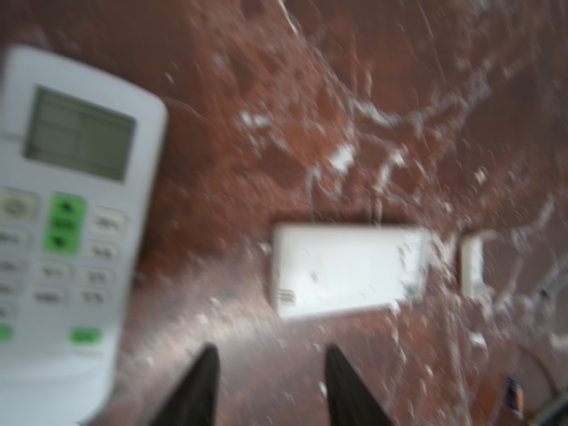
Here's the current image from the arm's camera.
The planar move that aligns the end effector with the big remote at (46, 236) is 89 mm left and 38 mm up.
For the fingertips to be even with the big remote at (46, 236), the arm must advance 25 mm.
